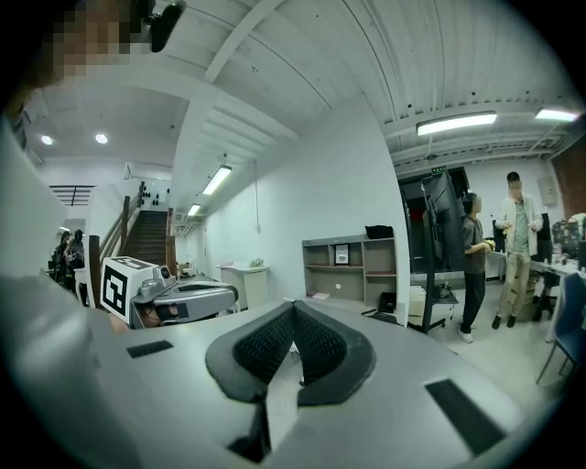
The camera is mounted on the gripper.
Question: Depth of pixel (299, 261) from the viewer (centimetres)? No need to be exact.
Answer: 162 centimetres

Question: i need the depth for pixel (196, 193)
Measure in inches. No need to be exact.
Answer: 122 inches

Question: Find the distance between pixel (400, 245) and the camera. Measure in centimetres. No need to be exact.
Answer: 95 centimetres

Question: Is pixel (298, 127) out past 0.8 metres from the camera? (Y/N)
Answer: Y

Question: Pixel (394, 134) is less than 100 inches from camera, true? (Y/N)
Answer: Y

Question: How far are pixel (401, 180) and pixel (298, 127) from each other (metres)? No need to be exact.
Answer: 2.95 metres

